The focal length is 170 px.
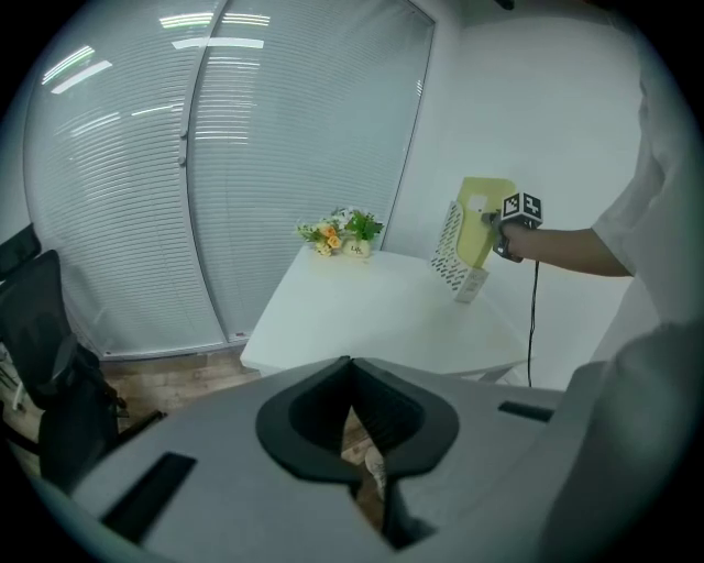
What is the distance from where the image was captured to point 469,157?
76.6cm

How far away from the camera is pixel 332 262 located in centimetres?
58.2

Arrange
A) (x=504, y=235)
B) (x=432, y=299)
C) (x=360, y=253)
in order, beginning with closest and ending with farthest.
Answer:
(x=504, y=235), (x=432, y=299), (x=360, y=253)

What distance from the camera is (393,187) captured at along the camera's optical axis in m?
0.94

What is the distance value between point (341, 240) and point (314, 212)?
0.31 metres

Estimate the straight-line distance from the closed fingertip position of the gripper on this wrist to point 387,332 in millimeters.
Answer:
260

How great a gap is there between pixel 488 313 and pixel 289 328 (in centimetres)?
64.5

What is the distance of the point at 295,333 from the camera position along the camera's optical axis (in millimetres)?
304

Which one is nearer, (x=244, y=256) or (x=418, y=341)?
(x=418, y=341)

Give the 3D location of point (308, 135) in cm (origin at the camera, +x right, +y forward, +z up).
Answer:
(-19.3, 59.4, 64.4)

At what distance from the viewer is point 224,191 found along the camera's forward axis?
557mm

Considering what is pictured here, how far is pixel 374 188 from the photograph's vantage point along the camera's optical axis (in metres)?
0.89

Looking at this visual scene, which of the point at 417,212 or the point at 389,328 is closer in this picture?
the point at 389,328

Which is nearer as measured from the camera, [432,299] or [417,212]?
[432,299]

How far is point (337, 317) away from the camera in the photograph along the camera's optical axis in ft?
1.20

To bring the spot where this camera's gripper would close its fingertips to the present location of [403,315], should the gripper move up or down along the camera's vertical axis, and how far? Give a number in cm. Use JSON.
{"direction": "down", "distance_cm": 3.9}

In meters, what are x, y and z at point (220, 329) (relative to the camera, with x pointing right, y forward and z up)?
(-0.808, 0.845, -0.309)

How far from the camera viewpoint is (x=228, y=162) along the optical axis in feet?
1.64

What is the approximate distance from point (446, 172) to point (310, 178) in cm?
89.8

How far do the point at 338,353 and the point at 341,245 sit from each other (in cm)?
45.6

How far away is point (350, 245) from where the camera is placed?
63.8 cm

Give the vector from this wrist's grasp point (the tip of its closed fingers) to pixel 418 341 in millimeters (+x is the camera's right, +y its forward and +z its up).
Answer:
(141, 233, -85)

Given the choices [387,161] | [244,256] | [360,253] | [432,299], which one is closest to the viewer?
[432,299]

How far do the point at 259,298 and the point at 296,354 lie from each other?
77.9 cm

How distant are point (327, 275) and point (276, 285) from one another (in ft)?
1.82

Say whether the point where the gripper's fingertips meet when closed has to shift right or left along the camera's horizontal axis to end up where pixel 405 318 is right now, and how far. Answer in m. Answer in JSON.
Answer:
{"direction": "right", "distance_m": 0.127}

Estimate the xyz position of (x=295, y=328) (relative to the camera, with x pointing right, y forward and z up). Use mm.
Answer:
(-112, 314, -98)
